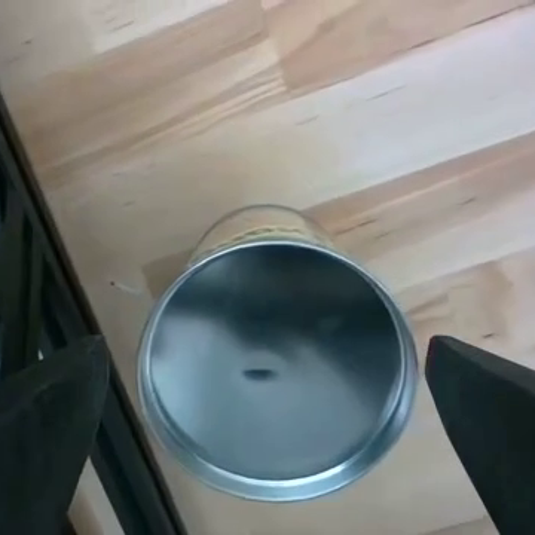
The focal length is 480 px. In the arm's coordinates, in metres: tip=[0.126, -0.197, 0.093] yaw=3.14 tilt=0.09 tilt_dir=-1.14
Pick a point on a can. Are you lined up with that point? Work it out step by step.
Can: pixel (274, 373)
Spot straight below the gripper: (268, 344)
Error right in the picture: about 0.002 m
Error up in the picture: about -0.009 m
Picture right, in the arm's axes = (cos(yaw), sin(yaw)) = (cos(3.14), sin(3.14)) = (-1.000, 0.002)
Picture up, in the arm's axes = (-sin(yaw), cos(yaw)) = (-0.002, -1.000)
Move = error right * picture right + error up * picture up = 0.002 * (-1.000, 0.002) + (-0.009) * (-0.002, -1.000) = (-0.002, 0.009) m
New position = tip + move = (0.126, -0.197) + (-0.002, 0.009) = (0.124, -0.188) m
Length of the move = sqrt((-0.002)^2 + 0.009^2) = 0.009 m
Lined up (within 0.02 m)? 0.009 < 0.02, so yes
